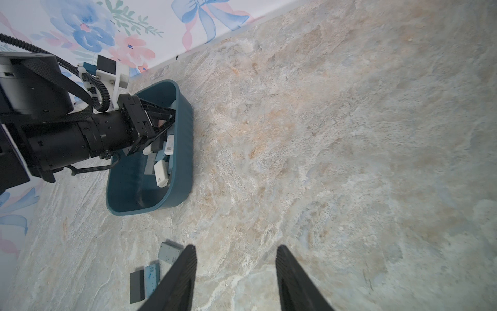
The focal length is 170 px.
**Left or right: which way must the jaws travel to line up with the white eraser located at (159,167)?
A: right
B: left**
B

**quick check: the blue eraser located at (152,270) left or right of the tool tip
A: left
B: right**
A

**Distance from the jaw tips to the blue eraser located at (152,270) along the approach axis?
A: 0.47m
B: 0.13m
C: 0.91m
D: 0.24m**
B

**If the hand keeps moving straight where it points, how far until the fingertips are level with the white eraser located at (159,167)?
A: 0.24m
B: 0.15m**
A

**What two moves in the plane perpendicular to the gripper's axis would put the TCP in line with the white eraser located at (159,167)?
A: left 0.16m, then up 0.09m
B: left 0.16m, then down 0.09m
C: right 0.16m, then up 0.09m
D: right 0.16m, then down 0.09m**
B

